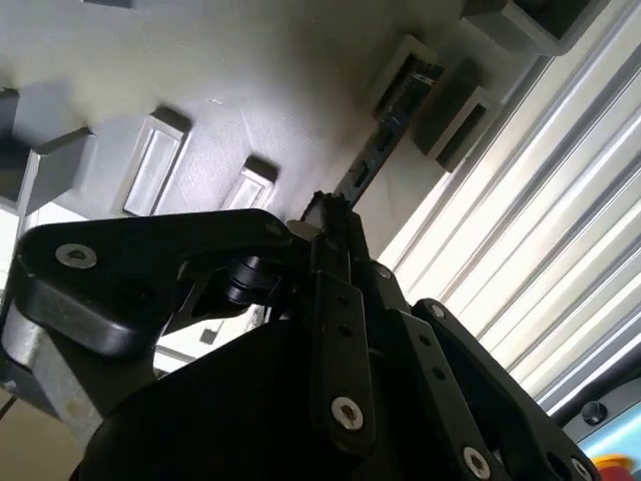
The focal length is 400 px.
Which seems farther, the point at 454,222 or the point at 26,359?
the point at 454,222

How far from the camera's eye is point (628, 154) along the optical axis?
20.4cm

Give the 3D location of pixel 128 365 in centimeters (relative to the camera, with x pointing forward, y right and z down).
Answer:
(6.8, -3.3, 2.2)

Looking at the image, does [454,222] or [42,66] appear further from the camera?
[454,222]

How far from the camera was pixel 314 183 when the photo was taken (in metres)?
0.202

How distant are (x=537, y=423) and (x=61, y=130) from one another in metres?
0.219

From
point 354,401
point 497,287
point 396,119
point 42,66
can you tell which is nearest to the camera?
point 354,401

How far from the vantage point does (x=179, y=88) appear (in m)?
0.179

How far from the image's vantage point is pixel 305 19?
0.549ft

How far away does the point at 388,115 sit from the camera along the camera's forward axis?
0.152 m

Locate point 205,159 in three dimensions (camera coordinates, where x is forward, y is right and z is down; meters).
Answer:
(0.195, -0.056, -0.039)

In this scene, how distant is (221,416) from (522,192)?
0.667 ft

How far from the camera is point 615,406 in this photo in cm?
25.9

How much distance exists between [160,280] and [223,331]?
0.628ft

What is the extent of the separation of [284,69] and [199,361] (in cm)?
14.4

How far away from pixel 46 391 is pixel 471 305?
0.762 ft

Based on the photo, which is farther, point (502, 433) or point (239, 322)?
point (239, 322)

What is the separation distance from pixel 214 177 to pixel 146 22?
7.2 centimetres

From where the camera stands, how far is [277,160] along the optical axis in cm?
19.6

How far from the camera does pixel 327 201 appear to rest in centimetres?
15.2

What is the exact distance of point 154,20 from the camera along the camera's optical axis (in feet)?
0.544

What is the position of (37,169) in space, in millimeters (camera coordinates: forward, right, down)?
(158, -114, -28)

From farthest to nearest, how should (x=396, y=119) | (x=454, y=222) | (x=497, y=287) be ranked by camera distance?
(x=497, y=287) → (x=454, y=222) → (x=396, y=119)
